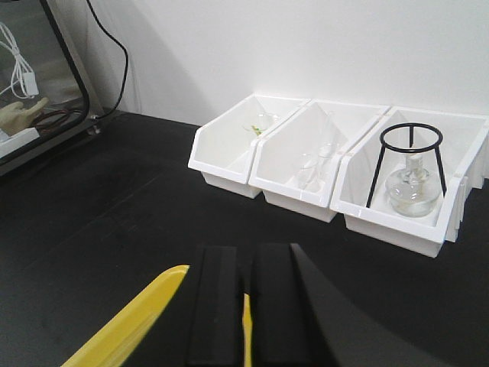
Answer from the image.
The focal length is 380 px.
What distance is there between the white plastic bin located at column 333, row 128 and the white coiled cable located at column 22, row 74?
It comes to 803 mm.
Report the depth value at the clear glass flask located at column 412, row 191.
Depth: 576 mm.
